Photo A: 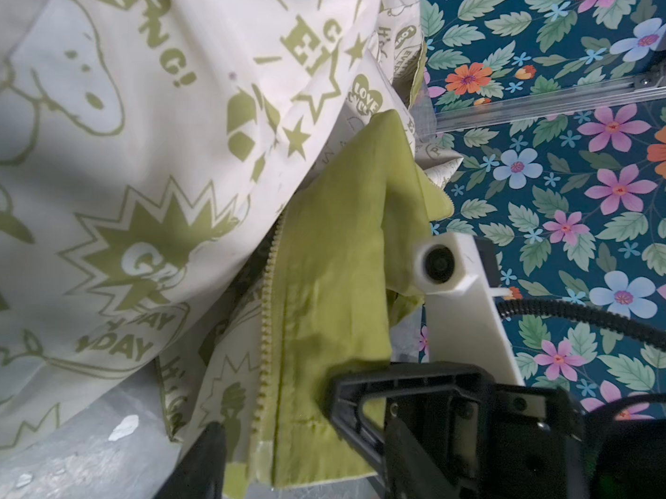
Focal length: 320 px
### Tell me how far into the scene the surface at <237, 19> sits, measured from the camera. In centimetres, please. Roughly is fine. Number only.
10

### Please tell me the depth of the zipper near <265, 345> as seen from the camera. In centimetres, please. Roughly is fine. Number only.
13

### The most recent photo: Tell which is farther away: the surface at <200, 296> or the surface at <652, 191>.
surface at <652, 191>

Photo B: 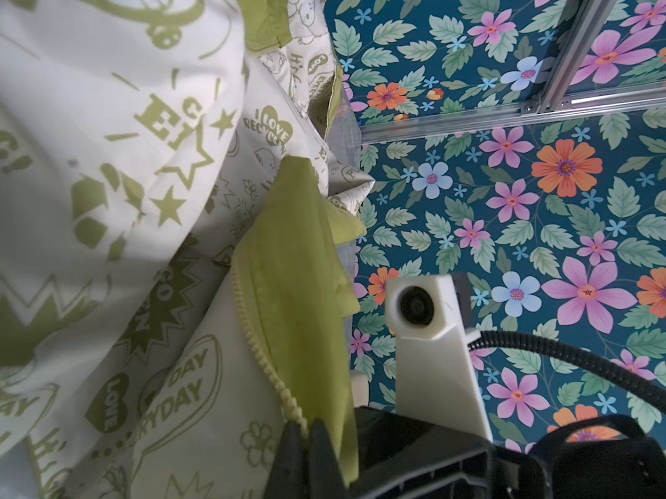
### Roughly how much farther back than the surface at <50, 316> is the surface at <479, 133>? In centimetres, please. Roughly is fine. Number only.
68

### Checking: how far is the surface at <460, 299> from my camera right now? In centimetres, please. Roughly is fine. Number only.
17

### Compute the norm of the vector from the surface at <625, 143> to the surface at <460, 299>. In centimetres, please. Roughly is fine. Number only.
74

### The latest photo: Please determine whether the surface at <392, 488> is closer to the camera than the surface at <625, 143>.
Yes.

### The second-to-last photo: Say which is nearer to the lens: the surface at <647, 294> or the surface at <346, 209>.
surface at <346, 209>

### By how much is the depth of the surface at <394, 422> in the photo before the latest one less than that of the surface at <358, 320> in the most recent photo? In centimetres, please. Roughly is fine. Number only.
68

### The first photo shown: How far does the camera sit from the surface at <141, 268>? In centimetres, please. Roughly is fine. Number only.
9

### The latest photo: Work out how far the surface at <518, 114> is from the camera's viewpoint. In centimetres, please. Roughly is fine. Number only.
73

